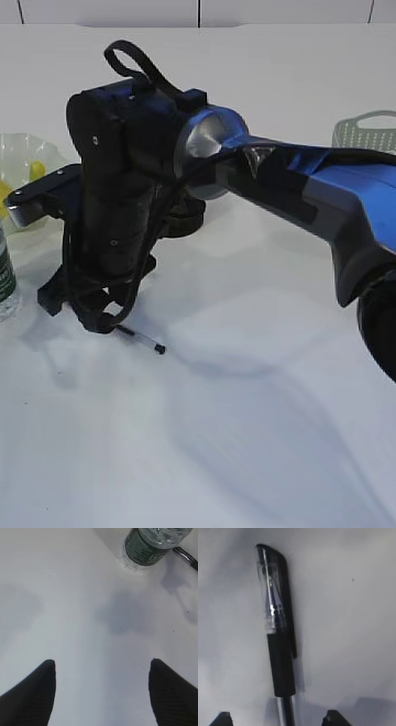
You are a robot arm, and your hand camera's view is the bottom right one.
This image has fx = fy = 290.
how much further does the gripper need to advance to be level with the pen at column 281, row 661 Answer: 0.8in
